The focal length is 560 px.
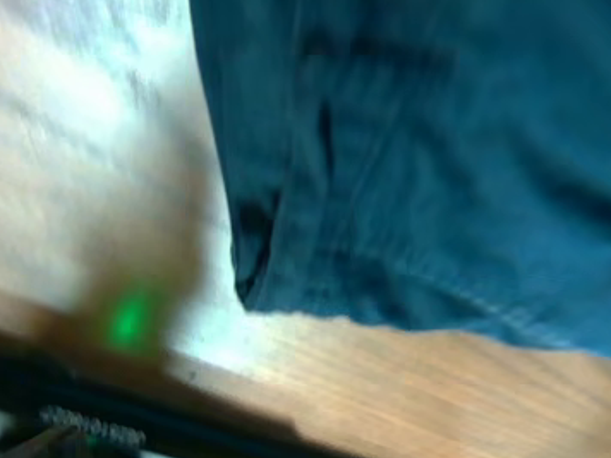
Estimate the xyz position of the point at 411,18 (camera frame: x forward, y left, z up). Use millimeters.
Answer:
(149, -28, 56)

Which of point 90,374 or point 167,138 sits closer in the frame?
point 167,138

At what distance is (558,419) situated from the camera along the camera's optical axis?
270 millimetres

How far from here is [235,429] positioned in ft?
0.944

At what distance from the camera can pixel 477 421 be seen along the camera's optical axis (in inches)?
10.85

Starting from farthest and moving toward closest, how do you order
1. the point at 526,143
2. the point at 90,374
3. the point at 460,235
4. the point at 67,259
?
1. the point at 90,374
2. the point at 67,259
3. the point at 460,235
4. the point at 526,143

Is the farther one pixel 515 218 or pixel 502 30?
pixel 515 218

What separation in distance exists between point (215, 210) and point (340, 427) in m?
0.148

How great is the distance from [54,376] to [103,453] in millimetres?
42

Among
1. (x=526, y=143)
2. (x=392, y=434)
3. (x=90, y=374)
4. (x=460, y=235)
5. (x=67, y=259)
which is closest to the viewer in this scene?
(x=526, y=143)

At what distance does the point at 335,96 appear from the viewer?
0.165 metres

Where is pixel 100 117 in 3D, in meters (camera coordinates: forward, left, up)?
(0.177, 0.062, 0.034)

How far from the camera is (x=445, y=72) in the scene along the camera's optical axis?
158 mm

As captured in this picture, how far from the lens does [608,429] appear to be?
0.275 meters

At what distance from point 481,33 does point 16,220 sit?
16.8 centimetres

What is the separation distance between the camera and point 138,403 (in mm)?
273

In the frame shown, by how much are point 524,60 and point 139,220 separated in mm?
137

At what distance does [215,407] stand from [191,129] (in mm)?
156

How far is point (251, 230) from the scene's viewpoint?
19.7cm

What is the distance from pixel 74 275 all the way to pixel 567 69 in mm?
188

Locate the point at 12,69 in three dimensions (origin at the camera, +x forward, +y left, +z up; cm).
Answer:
(16.8, 8.3, 4.5)

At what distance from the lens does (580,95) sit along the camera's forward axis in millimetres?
158
